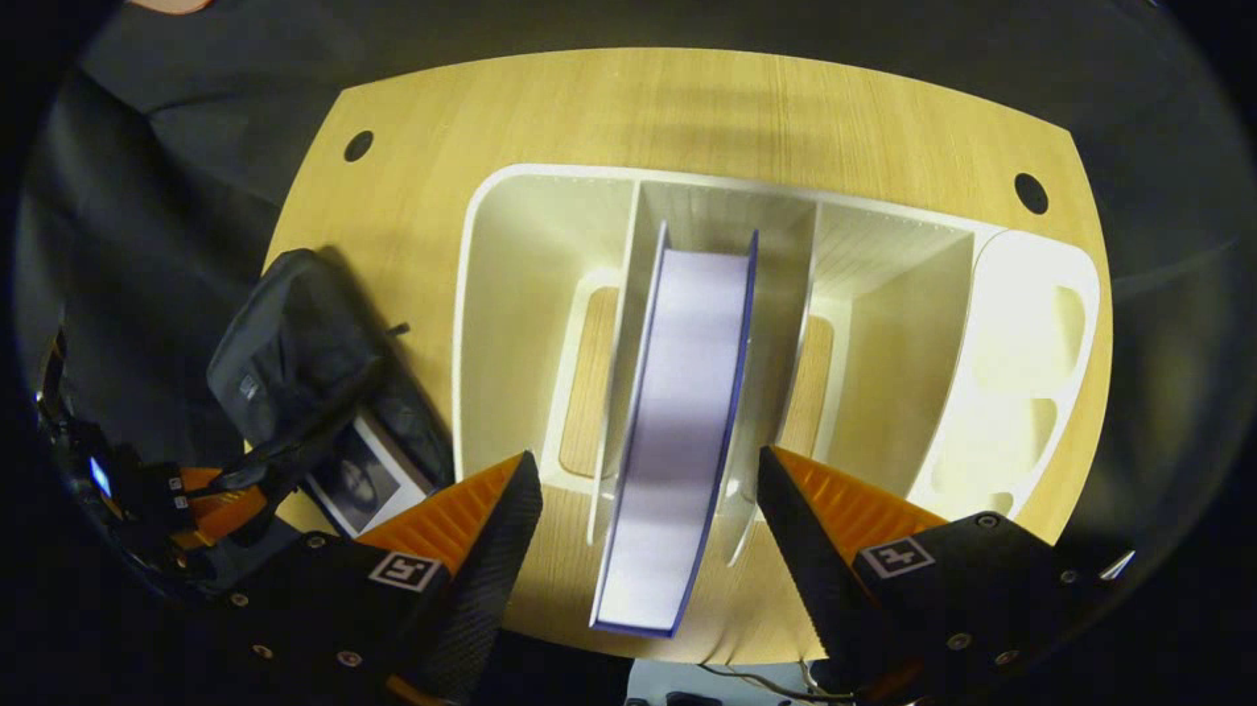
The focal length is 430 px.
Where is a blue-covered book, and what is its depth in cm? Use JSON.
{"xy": [680, 400], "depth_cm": 11.6}
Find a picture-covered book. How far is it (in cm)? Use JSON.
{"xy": [358, 482], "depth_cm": 33.2}
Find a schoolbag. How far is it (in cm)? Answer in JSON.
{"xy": [292, 349], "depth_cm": 34.5}
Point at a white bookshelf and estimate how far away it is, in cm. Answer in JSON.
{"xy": [524, 334], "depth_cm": 28.1}
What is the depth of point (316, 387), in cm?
33.8
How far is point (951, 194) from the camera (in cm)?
31.8
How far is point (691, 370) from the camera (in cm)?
11.7
